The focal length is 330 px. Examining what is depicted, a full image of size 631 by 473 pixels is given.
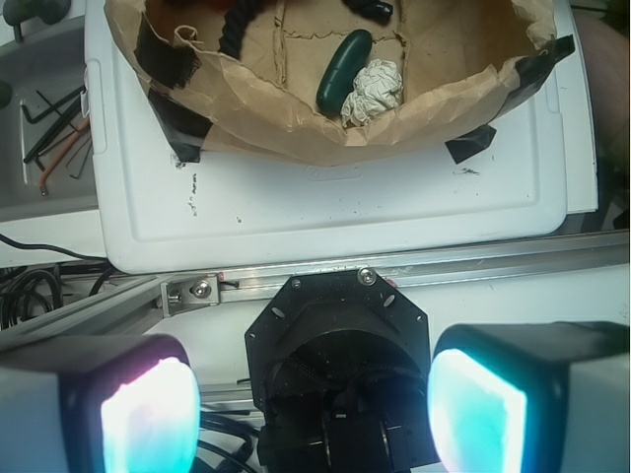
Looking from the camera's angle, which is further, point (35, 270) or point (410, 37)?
point (35, 270)

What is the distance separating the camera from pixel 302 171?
24.6 cm

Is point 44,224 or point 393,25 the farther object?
point 44,224

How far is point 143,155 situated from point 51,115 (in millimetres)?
163

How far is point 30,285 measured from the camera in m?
0.284

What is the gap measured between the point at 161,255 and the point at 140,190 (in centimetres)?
5.4

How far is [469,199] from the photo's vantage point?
24.4cm

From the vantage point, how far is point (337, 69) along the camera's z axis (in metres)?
0.200

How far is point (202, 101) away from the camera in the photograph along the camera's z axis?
13.7cm

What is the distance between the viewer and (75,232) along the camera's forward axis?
0.278 meters

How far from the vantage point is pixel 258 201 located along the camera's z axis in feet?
0.813

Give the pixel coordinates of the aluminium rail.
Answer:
(394, 265)

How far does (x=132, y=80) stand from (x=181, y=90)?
160 mm

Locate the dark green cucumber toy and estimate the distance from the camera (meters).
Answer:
(343, 70), 0.200 meters

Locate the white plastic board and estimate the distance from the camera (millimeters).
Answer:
[325, 211], 246 millimeters

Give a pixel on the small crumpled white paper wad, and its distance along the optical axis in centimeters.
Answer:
(373, 90), 18.7 centimeters

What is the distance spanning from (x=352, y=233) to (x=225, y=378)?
0.529 ft

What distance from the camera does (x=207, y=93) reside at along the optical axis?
13.3 centimetres

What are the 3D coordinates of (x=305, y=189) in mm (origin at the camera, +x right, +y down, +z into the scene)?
(4, -39, 247)

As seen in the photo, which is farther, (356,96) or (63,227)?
(63,227)

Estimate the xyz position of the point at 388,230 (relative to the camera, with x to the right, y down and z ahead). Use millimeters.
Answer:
(67, -8, 245)
